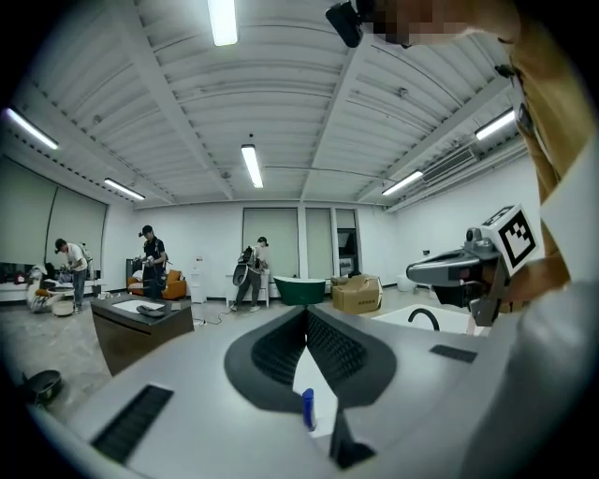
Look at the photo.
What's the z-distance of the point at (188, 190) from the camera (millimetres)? The point at (188, 190) appears at a camera distance of 2929 millimetres.
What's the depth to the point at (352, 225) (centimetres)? In this image, the depth of the point at (352, 225) is roughly 418.0 centimetres.
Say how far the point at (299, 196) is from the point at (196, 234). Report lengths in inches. The point at (299, 196) and the point at (196, 234) are 118.0 inches apart.
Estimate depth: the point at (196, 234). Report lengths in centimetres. The point at (196, 234) appears at a camera distance of 328.3 centimetres.
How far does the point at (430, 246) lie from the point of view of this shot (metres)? The point at (430, 246) is at a depth of 2.955 metres.
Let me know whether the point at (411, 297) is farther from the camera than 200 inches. No.
